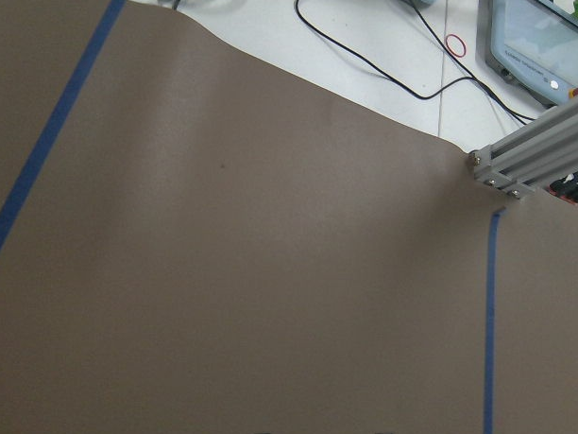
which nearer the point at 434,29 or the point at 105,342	the point at 105,342
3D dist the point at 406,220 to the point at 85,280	26.9 cm
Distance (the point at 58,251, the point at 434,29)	62.9 cm
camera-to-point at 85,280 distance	28.3 cm
